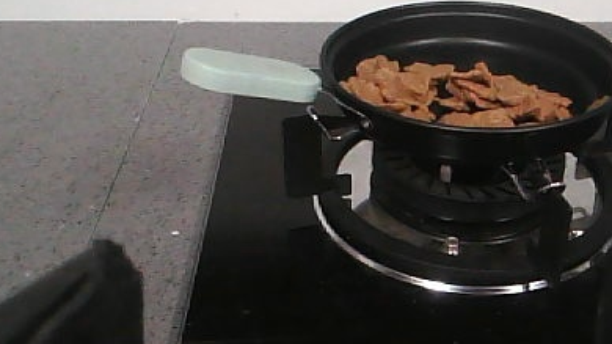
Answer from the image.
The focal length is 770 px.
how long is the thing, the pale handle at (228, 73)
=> 6.2 centimetres
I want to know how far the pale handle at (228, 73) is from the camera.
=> 32.9 centimetres
